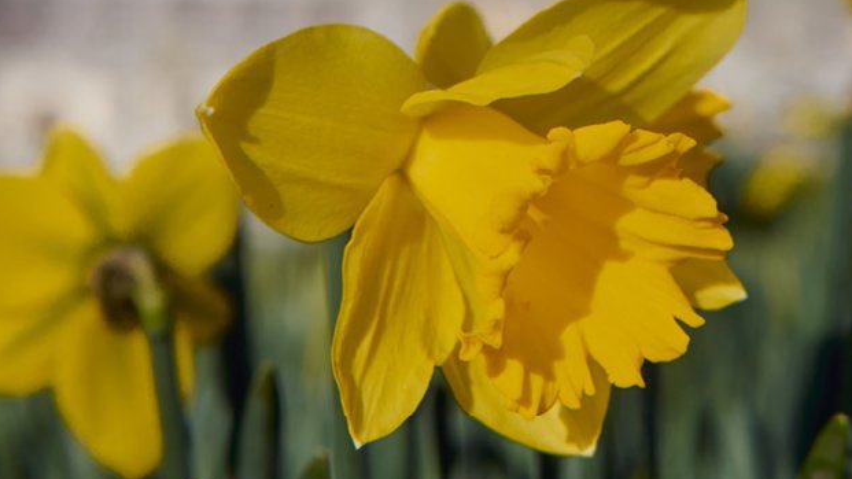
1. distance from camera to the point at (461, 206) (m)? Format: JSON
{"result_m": 0.371}
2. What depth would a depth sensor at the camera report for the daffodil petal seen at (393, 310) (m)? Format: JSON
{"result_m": 0.374}
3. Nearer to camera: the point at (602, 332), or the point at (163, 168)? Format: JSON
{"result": "point at (602, 332)"}
